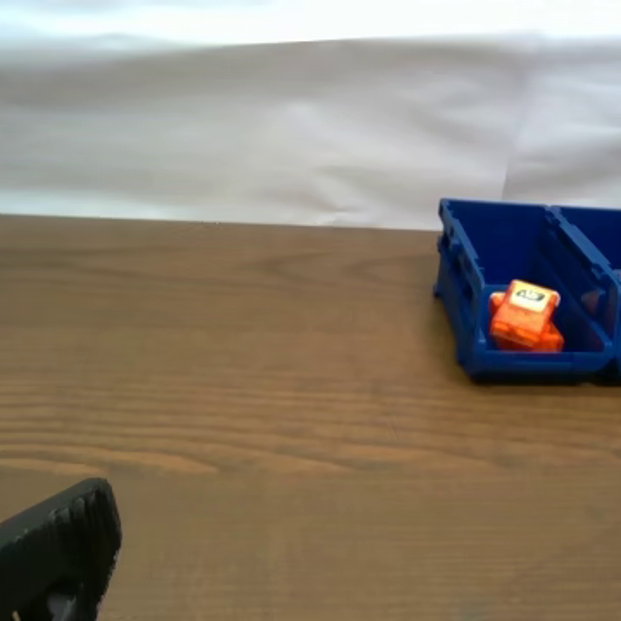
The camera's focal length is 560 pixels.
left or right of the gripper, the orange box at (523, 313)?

Confirmed: right.

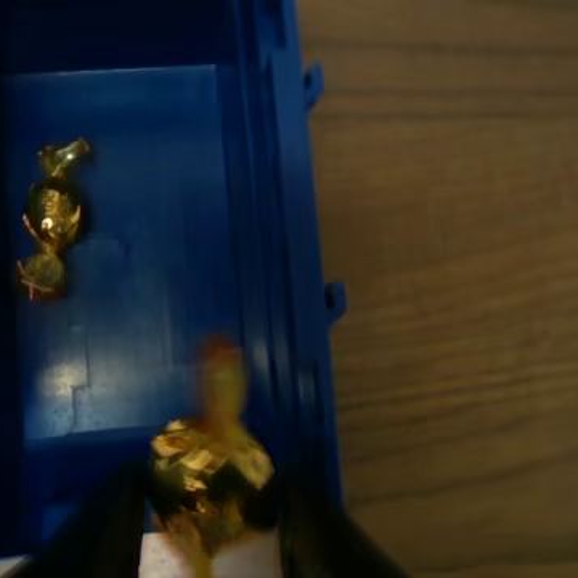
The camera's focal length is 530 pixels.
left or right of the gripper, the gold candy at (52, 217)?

Confirmed: left.

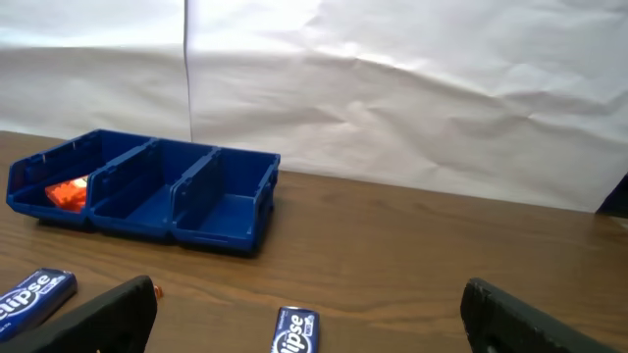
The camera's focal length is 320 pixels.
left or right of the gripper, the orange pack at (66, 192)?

Confirmed: left.

